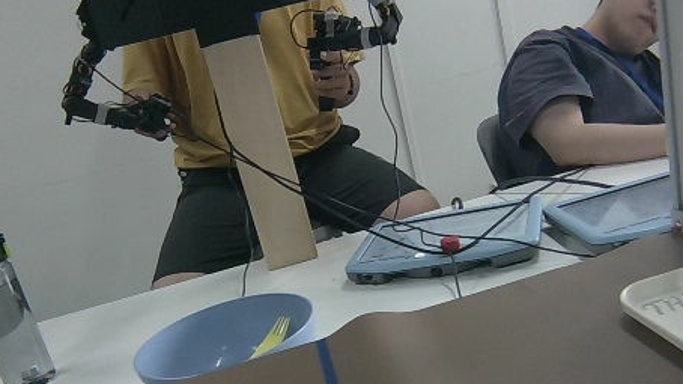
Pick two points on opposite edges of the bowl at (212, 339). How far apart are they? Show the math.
Real span ≈ 19.6 cm
Opposite edges: (134, 363), (312, 307)
Span in pixels = √((312 − 134)² + (363 − 307)²) = 187 px
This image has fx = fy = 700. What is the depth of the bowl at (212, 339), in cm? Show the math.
Depth = focal length × real span ÷ span in pixels = 700 × 19.6 ÷ 187 = 73.4 cm
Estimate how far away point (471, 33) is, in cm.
250.0
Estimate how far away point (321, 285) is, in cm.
110.0
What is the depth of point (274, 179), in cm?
119.1
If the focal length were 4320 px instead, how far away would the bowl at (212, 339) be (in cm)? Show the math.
Depth = focal length × real span ÷ span in pixels = 4320 × 19.6 ÷ 187 = 452.8 cm
